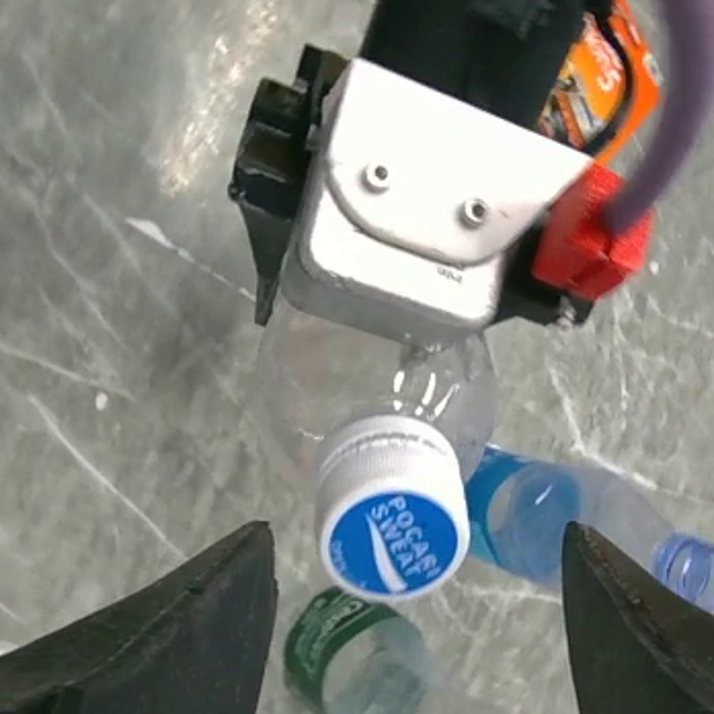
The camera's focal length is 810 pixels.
- the blue label at pixel [394, 540] from gripper fingertips (mm): 9
- the blue-and-white cap at pixel [390, 493] horizontal offset from tool tip (mm; count right as positive): -5
- fingertip distance (the green label at pixel [335, 616]) (mm): 285
- the blue-and-white cap at pixel [390, 493] forward offset from the fingertips along the gripper's pointing direction (mm): 10
